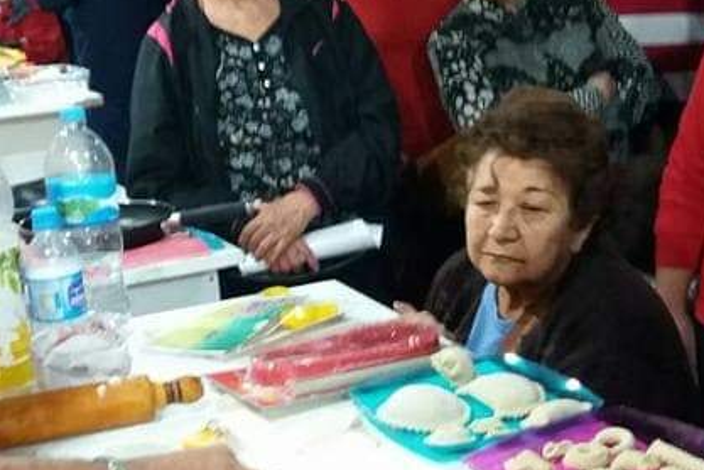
What distance is there between the pink plastic tray located at (586, 431) and the plastic bottle of water located at (93, 252) in m? A rough figure will do.
Answer:
0.7 meters
Tell me how far into the scene the pink plastic tray located at (586, 431) sits, measured from the camera. Answer in m. A rough figure will do.
Answer:
I'd say 1.8 meters.
What's farther from the viewpoint: the black frying pan located at (129, 215) or the plastic bottle of water located at (93, 252)?
Answer:
It's the black frying pan.
Compute the real length of the plastic bottle of water located at (93, 252). Answer in m. A rough figure will do.
Answer:
About 0.4 meters.
